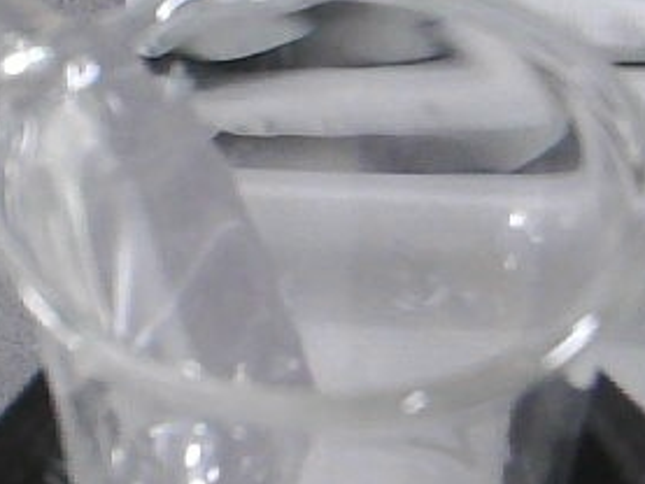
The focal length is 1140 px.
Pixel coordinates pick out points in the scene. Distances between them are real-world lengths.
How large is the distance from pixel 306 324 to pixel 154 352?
0.116 feet

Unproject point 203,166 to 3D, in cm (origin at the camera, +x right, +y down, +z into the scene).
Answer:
(-1.4, -0.9, 13.8)

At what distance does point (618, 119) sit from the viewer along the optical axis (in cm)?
47.8

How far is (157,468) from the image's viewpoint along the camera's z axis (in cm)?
10.3

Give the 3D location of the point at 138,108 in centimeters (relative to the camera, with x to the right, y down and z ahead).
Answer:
(-2.4, -1.7, 14.6)

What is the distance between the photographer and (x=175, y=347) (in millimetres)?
126

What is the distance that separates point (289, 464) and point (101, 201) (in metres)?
0.04

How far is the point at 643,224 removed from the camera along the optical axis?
47.5 centimetres

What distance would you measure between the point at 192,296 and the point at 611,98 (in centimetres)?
38.3

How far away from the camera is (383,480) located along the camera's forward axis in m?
0.10

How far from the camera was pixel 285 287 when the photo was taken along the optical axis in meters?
0.15

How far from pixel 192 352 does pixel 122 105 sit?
3.7 centimetres

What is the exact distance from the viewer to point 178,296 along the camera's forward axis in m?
0.12

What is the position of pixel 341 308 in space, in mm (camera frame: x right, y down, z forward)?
(3, 9, 162)

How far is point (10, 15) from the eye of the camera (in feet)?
1.48

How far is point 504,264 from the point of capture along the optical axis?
21.6 cm
